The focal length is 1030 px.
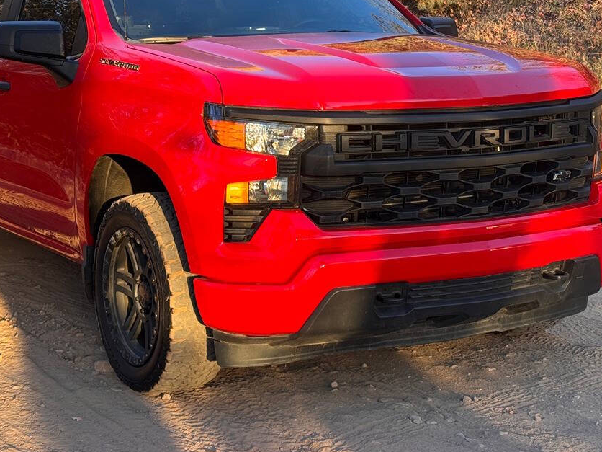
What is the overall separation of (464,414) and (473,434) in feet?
0.67

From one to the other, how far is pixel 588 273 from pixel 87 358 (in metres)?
2.30

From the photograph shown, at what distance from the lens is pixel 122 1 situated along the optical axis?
15.9ft

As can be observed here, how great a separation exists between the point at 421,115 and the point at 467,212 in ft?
1.47

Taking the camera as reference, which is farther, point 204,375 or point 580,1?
point 580,1

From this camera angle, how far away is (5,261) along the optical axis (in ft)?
22.0

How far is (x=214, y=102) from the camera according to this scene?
374 centimetres

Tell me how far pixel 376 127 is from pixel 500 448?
4.13 ft

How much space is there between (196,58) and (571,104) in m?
1.51

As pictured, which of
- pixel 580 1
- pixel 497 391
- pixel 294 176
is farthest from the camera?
pixel 580 1

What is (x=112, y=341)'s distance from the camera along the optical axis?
14.8 feet

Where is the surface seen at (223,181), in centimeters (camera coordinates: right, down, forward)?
(-28, -16, 374)

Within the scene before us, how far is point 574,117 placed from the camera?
4.24 metres

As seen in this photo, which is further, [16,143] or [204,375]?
[16,143]

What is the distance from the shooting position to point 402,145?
379cm

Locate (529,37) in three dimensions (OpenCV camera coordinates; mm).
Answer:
(3242, -2669, 14763)

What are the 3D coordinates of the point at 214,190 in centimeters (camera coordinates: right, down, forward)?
(-31, -13, 376)

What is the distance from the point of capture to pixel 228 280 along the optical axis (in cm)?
382

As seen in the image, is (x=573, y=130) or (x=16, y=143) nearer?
(x=573, y=130)

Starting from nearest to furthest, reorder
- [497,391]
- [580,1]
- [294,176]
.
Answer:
[294,176]
[497,391]
[580,1]

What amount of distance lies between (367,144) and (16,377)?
1989 millimetres

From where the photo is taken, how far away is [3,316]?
5.52 metres

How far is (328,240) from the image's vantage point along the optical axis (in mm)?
3744
